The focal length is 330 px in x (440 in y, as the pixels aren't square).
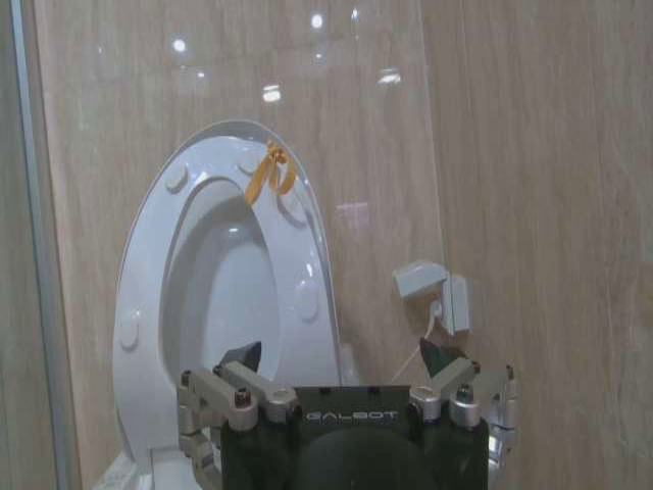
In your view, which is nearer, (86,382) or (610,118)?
(610,118)

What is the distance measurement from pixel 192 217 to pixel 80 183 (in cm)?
57.5

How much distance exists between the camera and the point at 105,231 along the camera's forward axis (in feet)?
3.002

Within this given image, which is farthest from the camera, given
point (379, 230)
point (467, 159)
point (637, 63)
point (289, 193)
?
point (379, 230)

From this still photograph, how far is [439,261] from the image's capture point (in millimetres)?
861

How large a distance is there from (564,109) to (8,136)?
1.223 m

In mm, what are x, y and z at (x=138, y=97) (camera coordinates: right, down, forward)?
(-536, -322, 914)

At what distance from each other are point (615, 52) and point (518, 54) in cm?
18.3

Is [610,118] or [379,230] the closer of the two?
[610,118]

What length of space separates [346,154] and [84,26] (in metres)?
0.786

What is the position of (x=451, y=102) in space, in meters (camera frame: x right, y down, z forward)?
(0.296, -0.268, 0.790)

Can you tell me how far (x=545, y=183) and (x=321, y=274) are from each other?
338 mm

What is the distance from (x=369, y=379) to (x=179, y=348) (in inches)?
19.05

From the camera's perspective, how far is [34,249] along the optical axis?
876mm

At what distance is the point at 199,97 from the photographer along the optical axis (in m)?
0.914

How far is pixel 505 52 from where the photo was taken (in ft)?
1.762

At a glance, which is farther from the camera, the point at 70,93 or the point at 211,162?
the point at 70,93

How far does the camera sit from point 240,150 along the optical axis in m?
0.590

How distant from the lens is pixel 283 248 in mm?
543

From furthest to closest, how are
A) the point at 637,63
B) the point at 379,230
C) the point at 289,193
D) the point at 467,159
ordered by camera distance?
1. the point at 379,230
2. the point at 467,159
3. the point at 289,193
4. the point at 637,63

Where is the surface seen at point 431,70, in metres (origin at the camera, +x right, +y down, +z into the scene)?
(0.280, -0.369, 0.895)

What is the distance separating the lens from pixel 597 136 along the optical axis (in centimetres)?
36.2

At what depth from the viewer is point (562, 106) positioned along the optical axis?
0.414 meters
